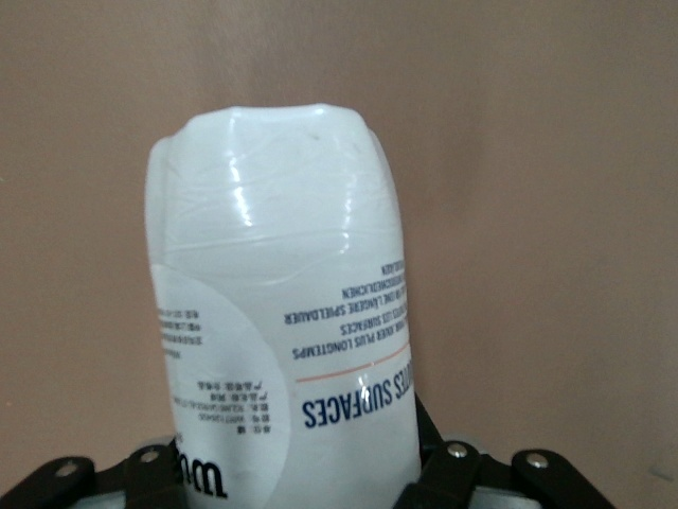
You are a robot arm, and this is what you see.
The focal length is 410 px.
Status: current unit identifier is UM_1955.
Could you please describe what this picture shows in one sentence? A white cylindrical container with upside-down printed text is seen between the black fingers of a gripper, against a plain brown background.
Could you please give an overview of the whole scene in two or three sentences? A shiny white cylindrical package, printed with dark lettering and a thin orange line, appears upside down in the middle of the view. Black gripper parts with visible screws are on either side of it at the bottom. The background is a plain brown surface.
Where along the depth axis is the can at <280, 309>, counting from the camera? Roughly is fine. 4 inches
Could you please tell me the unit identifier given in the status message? It is UM_1955.
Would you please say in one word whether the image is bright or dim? Dim
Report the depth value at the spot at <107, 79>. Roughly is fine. 9 inches
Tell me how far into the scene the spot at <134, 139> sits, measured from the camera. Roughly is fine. 9 inches
